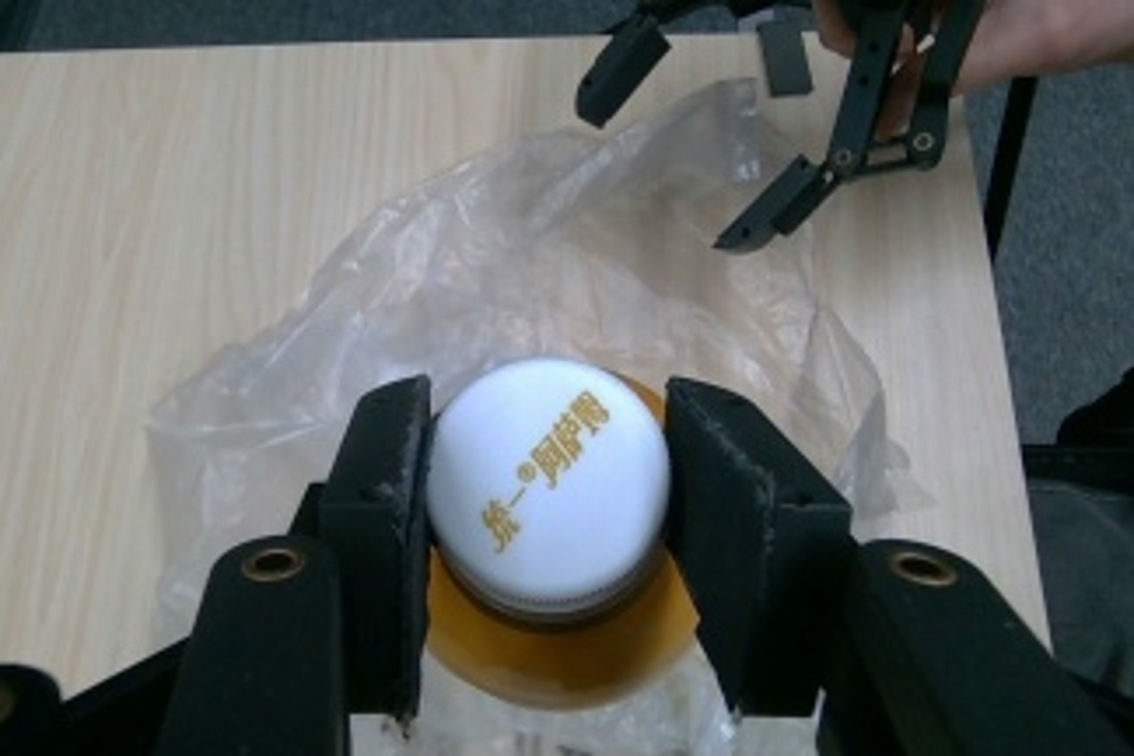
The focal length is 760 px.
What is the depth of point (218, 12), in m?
1.271
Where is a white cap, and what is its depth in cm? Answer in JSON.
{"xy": [547, 481], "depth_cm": 8.9}
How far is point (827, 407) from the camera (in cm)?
32.8
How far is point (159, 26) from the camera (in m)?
1.275
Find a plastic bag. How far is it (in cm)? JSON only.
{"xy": [540, 257], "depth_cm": 36.3}
